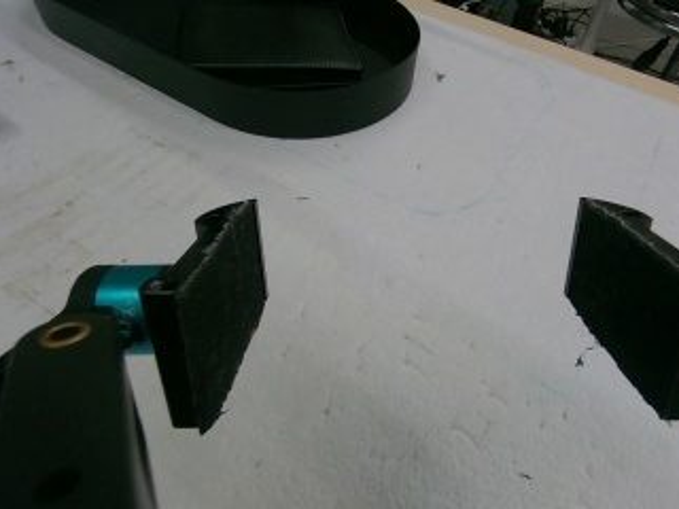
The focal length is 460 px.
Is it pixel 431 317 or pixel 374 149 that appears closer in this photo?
pixel 431 317

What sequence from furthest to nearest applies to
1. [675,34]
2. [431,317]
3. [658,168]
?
[675,34]
[658,168]
[431,317]

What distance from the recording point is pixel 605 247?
0.306 ft

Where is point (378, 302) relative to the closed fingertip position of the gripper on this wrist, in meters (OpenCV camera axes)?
(-0.002, 0.014, 0.083)

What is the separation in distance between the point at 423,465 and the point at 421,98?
224 mm

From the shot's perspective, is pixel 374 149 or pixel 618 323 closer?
pixel 618 323

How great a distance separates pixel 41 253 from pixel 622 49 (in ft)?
6.654

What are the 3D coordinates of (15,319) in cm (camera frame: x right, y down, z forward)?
(-12.4, 2.5, 18.8)

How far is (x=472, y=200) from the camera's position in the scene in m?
0.234

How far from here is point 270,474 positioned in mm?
151

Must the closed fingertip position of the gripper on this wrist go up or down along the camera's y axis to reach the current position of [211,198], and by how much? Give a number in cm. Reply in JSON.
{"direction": "up", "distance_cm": 3.4}

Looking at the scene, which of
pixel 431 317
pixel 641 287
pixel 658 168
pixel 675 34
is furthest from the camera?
pixel 675 34

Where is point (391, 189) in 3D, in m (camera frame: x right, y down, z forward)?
(0.028, -0.034, 0.238)

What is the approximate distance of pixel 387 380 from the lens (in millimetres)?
171

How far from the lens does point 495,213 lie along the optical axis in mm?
228

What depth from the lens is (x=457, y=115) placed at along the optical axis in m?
0.282

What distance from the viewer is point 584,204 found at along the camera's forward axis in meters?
0.102

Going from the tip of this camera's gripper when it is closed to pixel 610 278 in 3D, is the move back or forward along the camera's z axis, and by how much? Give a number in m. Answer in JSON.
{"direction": "back", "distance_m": 0.019}

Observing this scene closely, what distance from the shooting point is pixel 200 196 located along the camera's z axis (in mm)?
233

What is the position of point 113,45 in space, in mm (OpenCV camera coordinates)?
(-135, -126, 289)

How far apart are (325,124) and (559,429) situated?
18.9 centimetres

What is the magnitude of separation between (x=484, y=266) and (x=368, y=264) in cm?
5.3

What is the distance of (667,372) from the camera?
0.076 metres

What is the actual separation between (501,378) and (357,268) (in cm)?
7.6

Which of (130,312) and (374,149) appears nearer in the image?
(130,312)

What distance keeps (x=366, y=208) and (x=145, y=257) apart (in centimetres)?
10.2

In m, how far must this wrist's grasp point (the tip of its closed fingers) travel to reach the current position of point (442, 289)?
0.091
